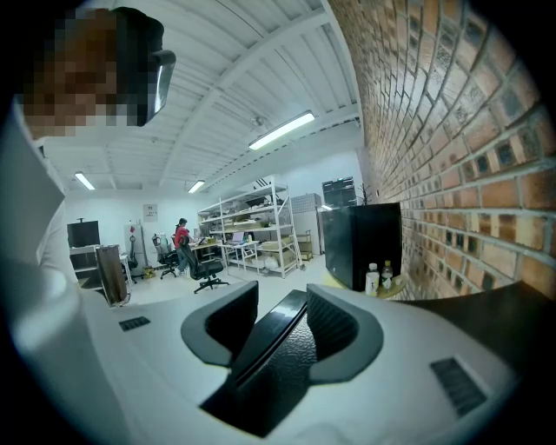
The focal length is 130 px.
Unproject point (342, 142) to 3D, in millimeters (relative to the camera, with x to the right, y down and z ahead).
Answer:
(1262, -1501, 2239)

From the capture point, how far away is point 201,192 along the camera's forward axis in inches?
178.74

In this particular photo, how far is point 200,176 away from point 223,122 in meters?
2.763

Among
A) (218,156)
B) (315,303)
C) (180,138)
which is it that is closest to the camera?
(315,303)

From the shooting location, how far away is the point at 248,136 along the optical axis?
2.413 m

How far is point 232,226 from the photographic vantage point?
343.3 cm

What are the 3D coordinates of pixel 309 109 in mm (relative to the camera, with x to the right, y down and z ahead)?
(515, -1846, 1798)

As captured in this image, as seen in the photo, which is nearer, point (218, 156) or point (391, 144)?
point (391, 144)

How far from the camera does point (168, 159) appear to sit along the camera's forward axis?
2278mm

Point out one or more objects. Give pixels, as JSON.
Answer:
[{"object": "fridge", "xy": [261, 364]}]

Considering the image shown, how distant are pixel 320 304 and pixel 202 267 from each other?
2.769 metres

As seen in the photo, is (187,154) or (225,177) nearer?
(187,154)

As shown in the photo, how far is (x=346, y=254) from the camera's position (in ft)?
2.228

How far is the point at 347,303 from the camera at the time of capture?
0.196ft

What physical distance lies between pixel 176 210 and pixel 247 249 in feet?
10.003

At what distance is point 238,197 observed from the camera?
311.2 cm

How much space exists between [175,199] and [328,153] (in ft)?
15.987

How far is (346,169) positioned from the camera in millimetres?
3248
